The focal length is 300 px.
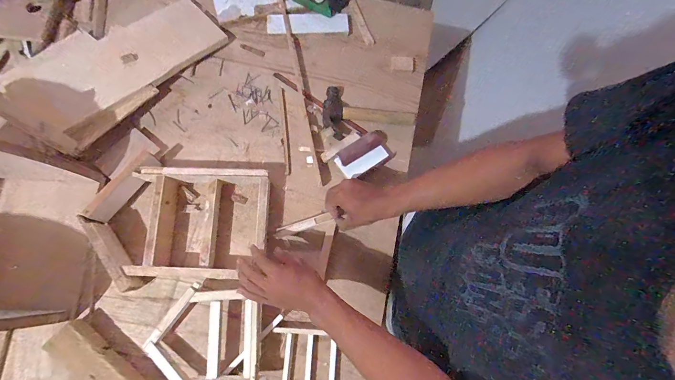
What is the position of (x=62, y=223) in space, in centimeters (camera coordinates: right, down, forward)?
(-56.3, 6.9, 62.4)

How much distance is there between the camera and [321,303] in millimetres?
477

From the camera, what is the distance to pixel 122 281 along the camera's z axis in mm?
569

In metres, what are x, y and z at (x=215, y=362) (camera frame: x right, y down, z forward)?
(-0.222, 0.312, 0.552)

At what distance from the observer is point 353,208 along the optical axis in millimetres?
565

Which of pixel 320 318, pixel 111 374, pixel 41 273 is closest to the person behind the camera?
pixel 320 318

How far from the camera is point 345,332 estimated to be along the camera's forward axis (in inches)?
18.00

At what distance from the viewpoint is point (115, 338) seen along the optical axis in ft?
1.952

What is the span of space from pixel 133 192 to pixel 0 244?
0.249 meters

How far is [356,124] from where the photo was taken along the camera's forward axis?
731 mm

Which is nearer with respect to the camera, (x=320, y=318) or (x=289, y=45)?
(x=320, y=318)

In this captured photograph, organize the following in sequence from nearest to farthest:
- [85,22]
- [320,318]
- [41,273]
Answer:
[320,318], [41,273], [85,22]

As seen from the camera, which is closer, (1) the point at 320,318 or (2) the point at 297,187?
(1) the point at 320,318

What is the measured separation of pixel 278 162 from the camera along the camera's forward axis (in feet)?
2.292

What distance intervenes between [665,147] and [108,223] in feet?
2.858

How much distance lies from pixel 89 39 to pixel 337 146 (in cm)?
64.1

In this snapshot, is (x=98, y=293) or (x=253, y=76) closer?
(x=98, y=293)

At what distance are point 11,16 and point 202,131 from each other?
0.516 m

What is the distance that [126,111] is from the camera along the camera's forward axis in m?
0.676

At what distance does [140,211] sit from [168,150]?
14.6cm

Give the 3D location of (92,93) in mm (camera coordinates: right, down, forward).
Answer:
(-531, -210, 661)

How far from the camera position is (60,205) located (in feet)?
2.069

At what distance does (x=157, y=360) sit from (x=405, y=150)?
2.167ft
